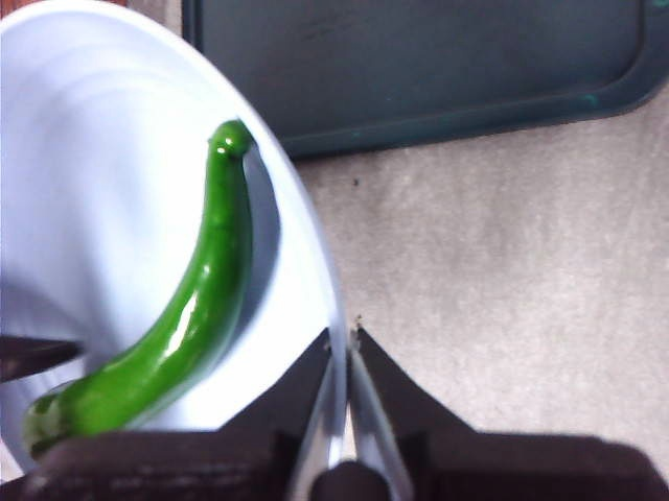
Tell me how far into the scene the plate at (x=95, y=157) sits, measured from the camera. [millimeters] 174 millimeters
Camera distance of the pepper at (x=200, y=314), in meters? 0.150 meters
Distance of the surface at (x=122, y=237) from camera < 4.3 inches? no
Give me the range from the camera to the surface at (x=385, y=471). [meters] 0.084 meters
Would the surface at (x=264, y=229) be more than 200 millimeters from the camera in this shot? no
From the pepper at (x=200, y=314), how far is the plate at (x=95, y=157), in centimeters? 7.5 centimeters
